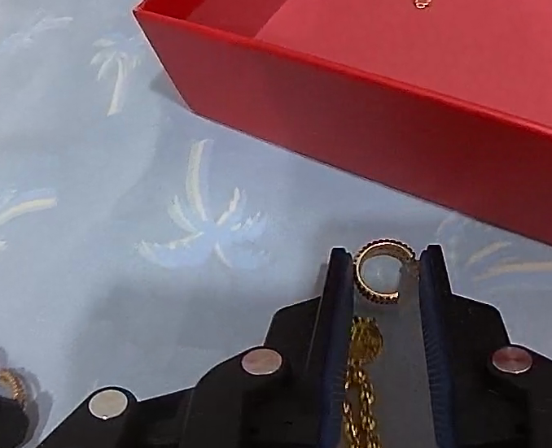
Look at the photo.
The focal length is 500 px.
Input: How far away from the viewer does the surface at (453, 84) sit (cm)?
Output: Approximately 15.8 centimetres.
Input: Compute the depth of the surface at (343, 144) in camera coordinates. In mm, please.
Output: Depth: 136 millimetres.
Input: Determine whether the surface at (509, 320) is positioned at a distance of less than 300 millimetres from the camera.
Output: Yes.
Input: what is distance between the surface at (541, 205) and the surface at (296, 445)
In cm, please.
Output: That's roughly 8.0 centimetres.
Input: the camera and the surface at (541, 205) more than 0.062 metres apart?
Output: Yes.
